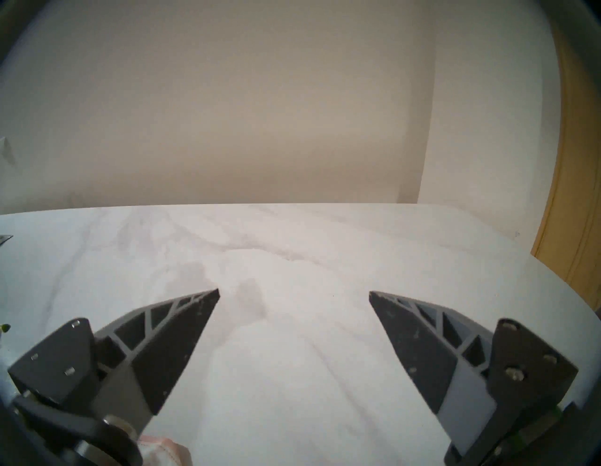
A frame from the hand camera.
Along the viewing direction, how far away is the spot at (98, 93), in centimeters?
Around 75.8cm.
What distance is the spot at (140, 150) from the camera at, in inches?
34.5in or so.
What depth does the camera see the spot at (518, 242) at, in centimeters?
57.4cm or so.
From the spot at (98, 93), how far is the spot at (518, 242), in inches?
About 63.4in apart.
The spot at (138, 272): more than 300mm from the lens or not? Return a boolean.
True
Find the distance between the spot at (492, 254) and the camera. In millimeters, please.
483mm, roughly.
